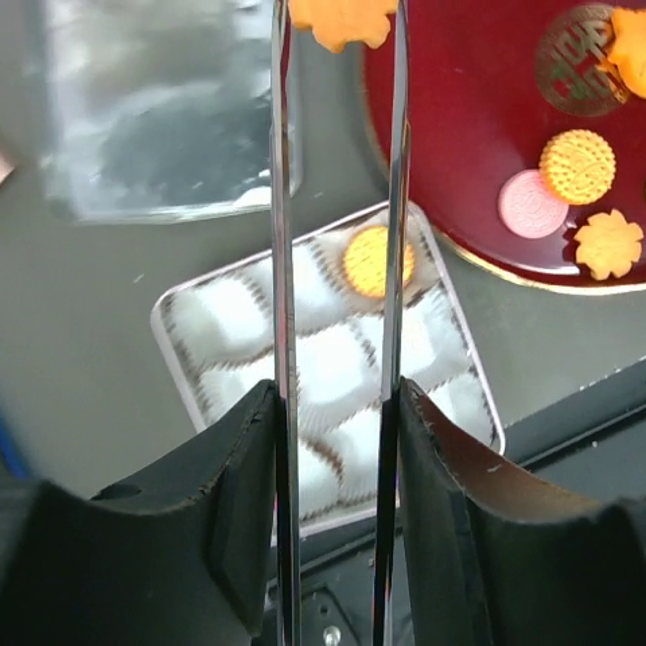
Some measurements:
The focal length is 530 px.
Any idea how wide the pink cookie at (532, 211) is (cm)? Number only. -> 4.5
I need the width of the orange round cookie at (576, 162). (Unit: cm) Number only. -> 4.9
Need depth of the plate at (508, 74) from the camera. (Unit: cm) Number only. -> 34.8
